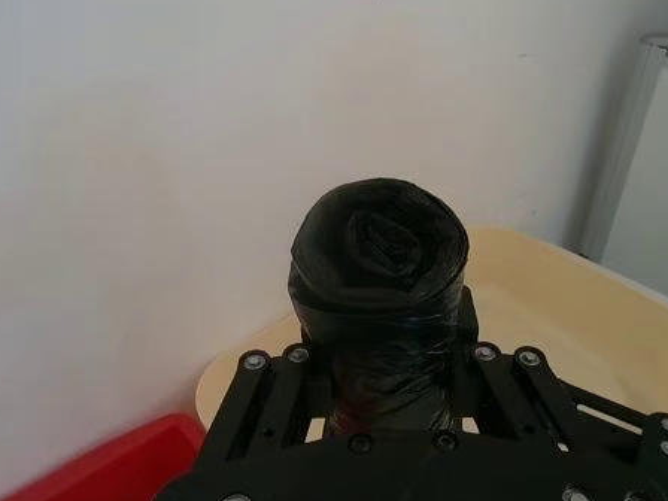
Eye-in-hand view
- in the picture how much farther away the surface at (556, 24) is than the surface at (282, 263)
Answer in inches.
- 4.6 inches
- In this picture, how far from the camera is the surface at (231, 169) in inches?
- 14.4 inches
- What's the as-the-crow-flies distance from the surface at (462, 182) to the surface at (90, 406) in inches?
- 14.8 inches
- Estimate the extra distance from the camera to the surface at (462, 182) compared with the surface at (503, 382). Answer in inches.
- 16.6 inches
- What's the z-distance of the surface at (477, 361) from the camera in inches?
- 6.0 inches
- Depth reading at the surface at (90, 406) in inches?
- 14.4 inches
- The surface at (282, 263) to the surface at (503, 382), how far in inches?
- 12.0 inches
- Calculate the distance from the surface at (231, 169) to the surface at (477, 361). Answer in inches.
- 9.8 inches
